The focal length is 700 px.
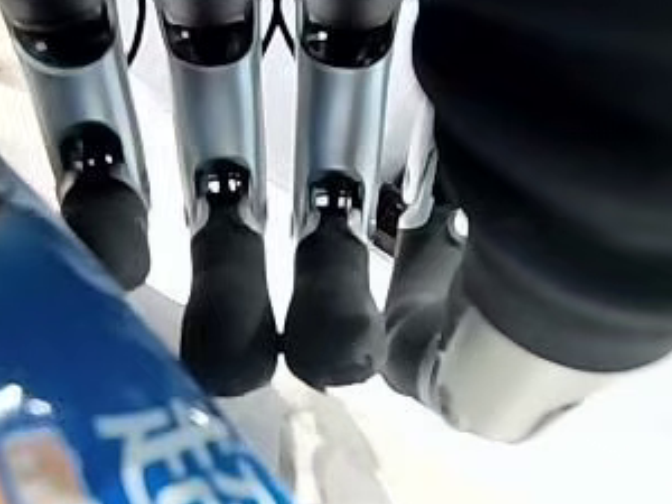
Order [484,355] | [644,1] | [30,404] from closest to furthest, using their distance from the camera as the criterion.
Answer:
[644,1]
[30,404]
[484,355]

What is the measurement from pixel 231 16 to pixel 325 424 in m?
0.080

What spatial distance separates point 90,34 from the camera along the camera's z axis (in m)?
0.121

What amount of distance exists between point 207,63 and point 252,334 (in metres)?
0.053

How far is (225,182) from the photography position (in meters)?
0.152

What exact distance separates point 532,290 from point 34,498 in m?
0.062

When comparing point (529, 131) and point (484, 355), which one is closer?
point (529, 131)

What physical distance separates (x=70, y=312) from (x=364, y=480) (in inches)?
2.85

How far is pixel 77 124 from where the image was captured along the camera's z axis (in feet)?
0.432

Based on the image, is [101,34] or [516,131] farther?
[101,34]

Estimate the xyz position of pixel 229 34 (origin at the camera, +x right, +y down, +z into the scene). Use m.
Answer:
(-0.020, -0.040, 0.131)

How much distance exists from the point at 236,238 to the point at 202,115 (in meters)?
0.027

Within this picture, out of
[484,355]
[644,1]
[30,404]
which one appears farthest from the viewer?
[484,355]

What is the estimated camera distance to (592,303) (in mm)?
84

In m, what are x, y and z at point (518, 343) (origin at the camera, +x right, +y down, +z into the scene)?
(0.026, 0.014, 0.103)

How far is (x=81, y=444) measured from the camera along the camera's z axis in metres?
0.073

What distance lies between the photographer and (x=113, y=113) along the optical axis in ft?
0.439

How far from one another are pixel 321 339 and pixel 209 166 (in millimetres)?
50

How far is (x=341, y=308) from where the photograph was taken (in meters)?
0.127

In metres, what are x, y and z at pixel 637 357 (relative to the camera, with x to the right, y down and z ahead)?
(0.041, 0.015, 0.099)

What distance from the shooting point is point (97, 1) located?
0.112 meters

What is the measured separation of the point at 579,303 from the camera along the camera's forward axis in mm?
86

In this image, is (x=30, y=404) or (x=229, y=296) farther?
(x=229, y=296)
